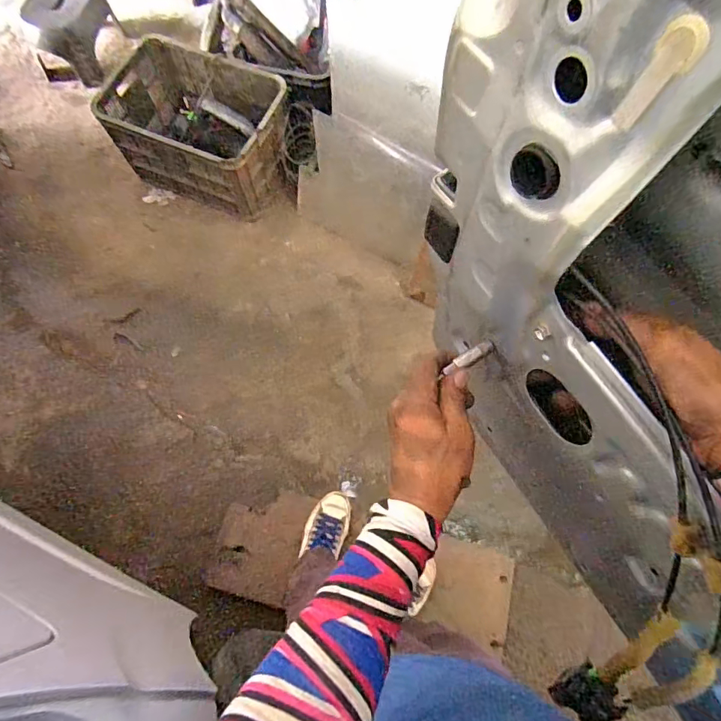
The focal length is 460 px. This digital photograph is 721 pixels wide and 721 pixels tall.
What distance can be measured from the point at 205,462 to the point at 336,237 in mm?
846

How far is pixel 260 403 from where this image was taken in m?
1.462

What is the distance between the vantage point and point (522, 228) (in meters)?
0.284

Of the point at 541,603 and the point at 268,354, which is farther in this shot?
the point at 268,354

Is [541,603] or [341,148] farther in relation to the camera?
[341,148]

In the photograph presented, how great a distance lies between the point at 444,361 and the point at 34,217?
6.543 ft

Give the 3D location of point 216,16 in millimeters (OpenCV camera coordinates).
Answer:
(-502, -1196, 1606)

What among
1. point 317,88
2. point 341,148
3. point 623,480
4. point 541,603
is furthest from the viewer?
point 317,88

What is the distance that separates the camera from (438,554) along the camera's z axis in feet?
4.101

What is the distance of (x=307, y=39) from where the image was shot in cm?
172.8

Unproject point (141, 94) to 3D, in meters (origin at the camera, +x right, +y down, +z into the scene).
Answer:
(-0.756, -0.916, 1.591)

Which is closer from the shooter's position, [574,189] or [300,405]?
[574,189]

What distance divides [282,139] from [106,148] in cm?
76.4

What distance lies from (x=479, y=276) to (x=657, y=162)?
0.480 feet

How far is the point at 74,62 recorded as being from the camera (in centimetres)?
183.9

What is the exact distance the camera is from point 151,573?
118.4 centimetres

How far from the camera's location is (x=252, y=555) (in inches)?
48.83

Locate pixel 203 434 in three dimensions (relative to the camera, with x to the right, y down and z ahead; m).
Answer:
(-0.473, 0.222, 1.389)

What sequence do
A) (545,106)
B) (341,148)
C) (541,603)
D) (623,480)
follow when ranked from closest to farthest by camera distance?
(545,106) → (623,480) → (541,603) → (341,148)

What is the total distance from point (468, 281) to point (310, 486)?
1.074 meters

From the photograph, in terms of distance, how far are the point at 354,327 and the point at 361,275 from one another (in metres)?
0.182

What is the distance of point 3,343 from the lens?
4.620ft

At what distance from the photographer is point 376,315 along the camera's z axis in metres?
1.515
